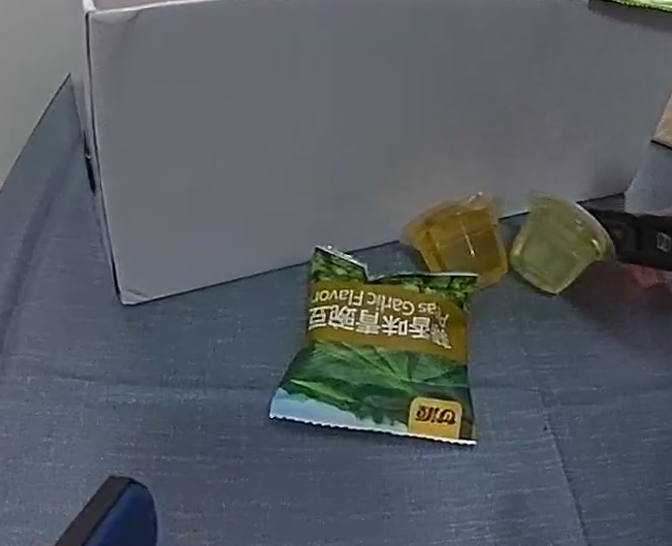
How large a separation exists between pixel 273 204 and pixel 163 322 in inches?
2.42

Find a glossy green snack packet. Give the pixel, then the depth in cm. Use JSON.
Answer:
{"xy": [386, 359], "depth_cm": 21.9}

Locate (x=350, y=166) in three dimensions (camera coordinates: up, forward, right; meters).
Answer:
(0.041, 0.242, 0.005)

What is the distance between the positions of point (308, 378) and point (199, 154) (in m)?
0.085

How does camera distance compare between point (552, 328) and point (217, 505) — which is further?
point (552, 328)

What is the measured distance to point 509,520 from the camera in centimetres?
19.3

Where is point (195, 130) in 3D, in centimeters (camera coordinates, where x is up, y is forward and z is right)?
(4.6, 20.2, -4.7)

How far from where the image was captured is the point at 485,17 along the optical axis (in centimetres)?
21.6

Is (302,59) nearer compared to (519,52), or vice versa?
(302,59)

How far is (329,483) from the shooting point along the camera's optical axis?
0.198 metres

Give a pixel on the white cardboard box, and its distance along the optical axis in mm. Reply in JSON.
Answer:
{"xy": [360, 122], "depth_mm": 229}

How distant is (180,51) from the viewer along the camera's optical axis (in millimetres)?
180

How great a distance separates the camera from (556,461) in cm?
21.1

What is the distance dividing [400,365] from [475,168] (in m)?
0.103

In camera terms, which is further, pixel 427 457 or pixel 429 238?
pixel 429 238

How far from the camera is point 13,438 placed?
195 millimetres

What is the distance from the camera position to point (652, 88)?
0.941ft

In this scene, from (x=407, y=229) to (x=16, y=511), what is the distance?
187 millimetres

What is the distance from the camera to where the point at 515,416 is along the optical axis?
0.224 metres
